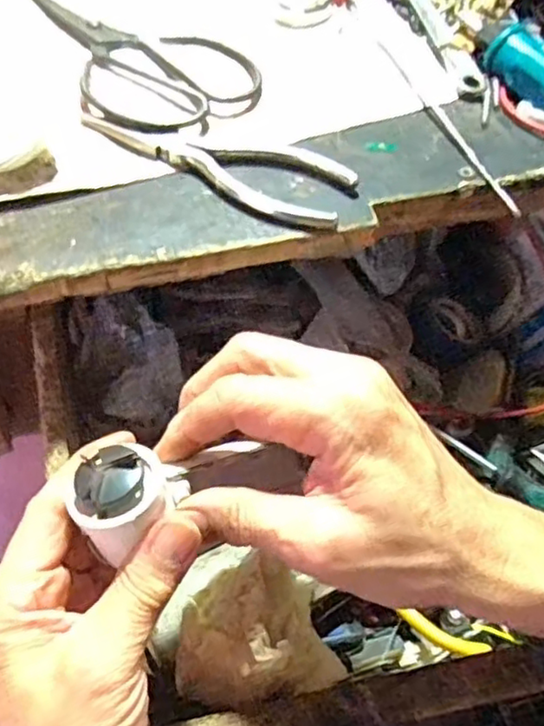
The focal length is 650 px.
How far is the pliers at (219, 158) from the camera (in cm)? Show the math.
Edges: (81, 122), (356, 191)
Real size across the view ~ 14.9 cm
Size in the image = sqrt((356 - 81)**2 + (191 - 122)**2) = 284 px
Distance from the camera = focal length * real size / size in the image = 650 * 14.9 / 284 = 34.1 cm
